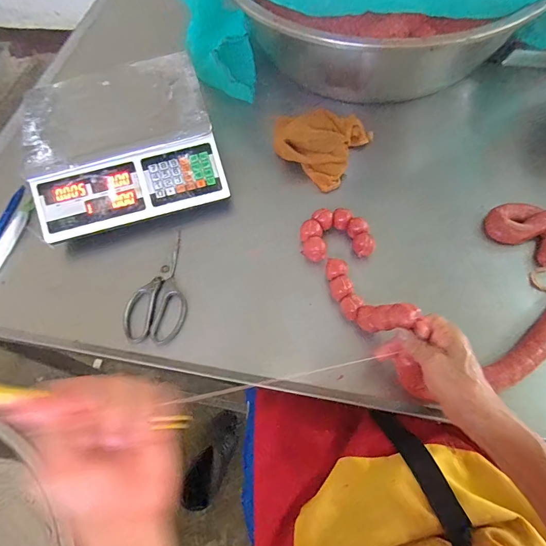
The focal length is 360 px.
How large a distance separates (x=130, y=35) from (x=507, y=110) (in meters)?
0.93

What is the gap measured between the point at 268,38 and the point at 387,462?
78.7 cm

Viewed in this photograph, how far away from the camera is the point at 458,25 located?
0.63 m

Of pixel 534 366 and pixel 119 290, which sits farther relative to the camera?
pixel 119 290

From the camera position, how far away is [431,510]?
1.304ft

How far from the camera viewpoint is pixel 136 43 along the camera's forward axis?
948 mm

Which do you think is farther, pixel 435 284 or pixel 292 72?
pixel 292 72

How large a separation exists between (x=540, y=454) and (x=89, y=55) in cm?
118.3

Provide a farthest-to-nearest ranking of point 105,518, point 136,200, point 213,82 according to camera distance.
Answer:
point 213,82 → point 136,200 → point 105,518

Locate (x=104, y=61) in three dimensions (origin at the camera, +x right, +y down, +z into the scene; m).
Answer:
(-0.426, -0.534, 0.922)

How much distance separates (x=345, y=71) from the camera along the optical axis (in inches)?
28.21

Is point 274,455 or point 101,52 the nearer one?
point 274,455

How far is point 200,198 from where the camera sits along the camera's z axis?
0.63m

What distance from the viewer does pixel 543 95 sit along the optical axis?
2.357 feet

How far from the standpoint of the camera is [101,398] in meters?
0.28

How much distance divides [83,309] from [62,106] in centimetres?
37.5

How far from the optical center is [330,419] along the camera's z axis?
21.48 inches

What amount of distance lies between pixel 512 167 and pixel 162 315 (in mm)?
768

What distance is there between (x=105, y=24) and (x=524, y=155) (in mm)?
1080

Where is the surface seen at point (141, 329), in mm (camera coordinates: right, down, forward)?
(-203, 87, 564)

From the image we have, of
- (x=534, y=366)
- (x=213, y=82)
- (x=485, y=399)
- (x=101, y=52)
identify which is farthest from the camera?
(x=101, y=52)

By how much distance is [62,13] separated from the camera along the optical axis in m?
2.02

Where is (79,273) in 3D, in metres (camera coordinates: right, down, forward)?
(-0.364, 0.000, 0.687)
